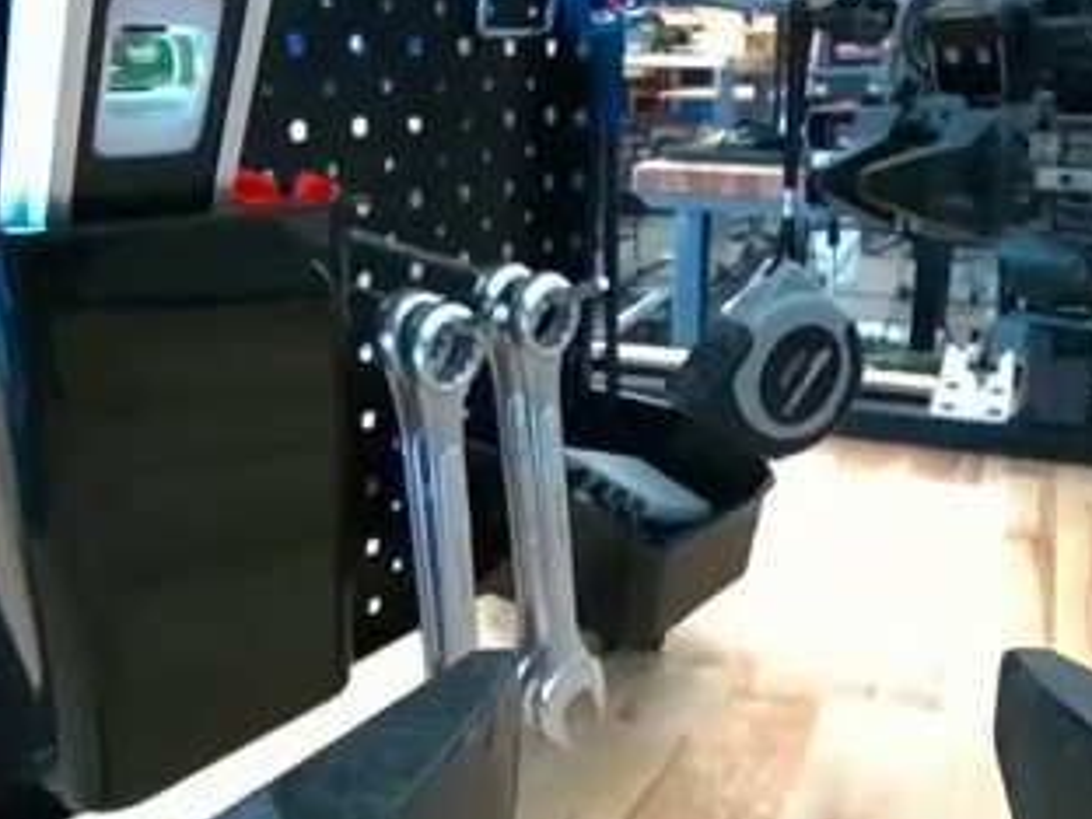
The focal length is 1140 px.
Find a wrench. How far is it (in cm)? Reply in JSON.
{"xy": [530, 302], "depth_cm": 30.4}
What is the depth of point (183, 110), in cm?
21.4
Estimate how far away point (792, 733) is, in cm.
42.8
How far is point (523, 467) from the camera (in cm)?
33.2
